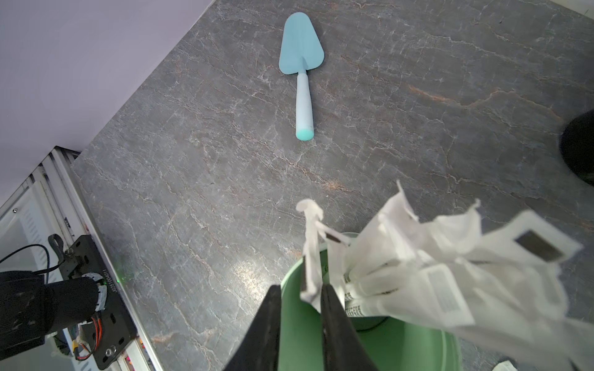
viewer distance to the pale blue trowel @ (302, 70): 325 millimeters
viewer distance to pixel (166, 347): 301 millimeters
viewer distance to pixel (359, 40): 324 millimeters
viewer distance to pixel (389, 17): 319 millimeters
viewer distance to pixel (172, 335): 302 millimeters
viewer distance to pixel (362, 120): 298 millimeters
